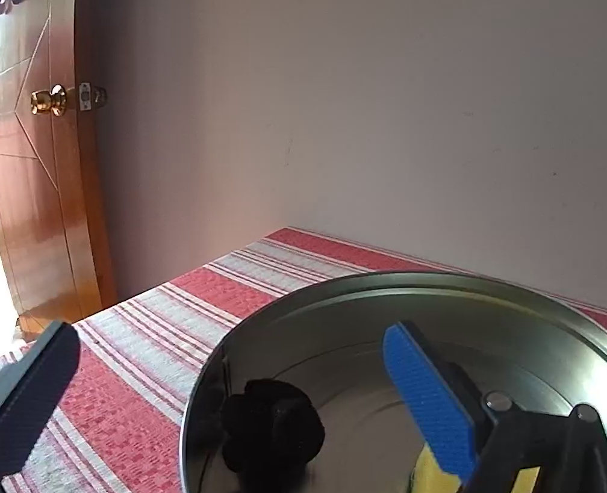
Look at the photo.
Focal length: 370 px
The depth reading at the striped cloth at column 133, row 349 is 10.0 inches.
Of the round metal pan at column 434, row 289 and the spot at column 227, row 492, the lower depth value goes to the spot at column 227, row 492.
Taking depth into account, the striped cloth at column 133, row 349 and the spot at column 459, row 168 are 14.8 inches apart.
